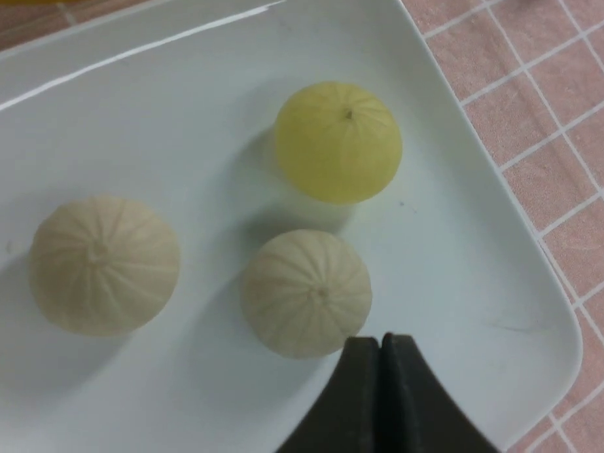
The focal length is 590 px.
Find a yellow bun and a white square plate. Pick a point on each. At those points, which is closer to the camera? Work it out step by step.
Yellow bun: at (339, 141), depth ≈ 23.4 cm
White square plate: at (488, 276), depth ≈ 28.0 cm
Comparison: 23.4 < 28.0
Closer to the camera: yellow bun
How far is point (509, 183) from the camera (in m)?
0.313
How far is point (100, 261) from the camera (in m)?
0.192
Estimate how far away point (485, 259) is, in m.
0.281
